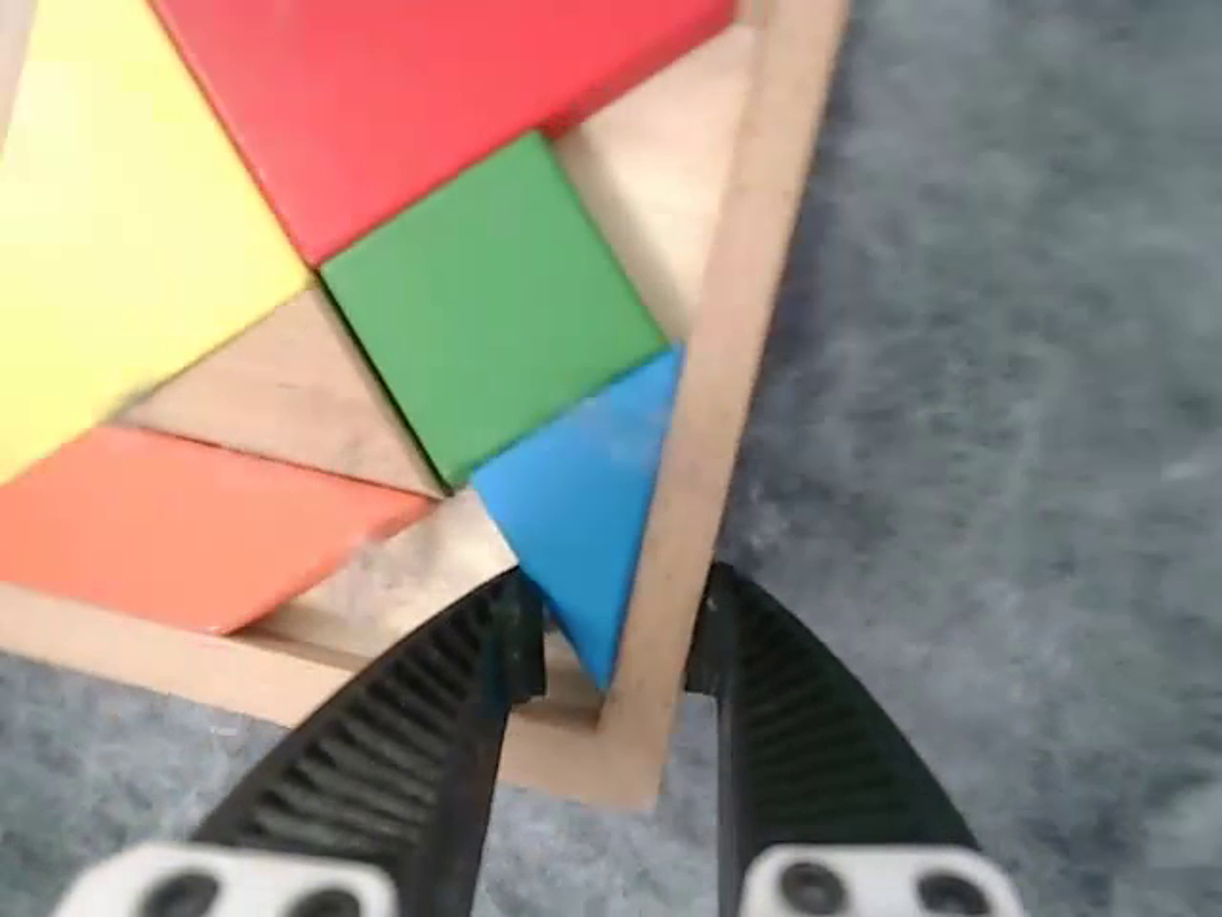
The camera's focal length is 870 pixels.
Query: If the items were listed from top to bottom as they appear in the image, would the blue triangle come after the green square?
Result: yes
Query: Discarding the one that sits higher in the picture, which of the blue triangle or the green square is kept?
Result: the blue triangle
